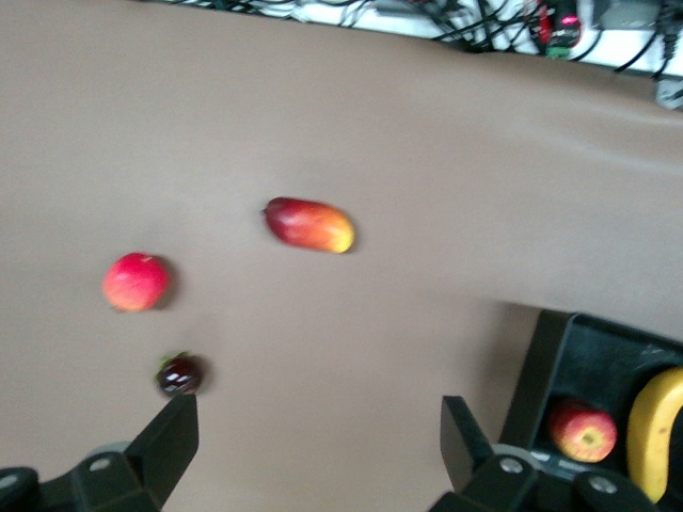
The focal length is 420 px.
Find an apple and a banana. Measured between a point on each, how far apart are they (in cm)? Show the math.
Apple: pixel (582, 431), depth ≈ 50.3 cm
Banana: pixel (657, 404), depth ≈ 52.4 cm
Offset across the image ≈ 11.2 cm
Depth offset = 52.4 − 50.3 = 2.1 cm
Total distance = √(offset across the image² + depth offset²) = √(11.2² + 2.1²) = 11.4 cm
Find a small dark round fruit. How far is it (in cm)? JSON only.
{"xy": [181, 373], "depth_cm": 56.1}
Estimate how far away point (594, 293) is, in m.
0.56
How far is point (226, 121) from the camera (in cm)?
58.8
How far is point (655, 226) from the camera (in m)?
0.55
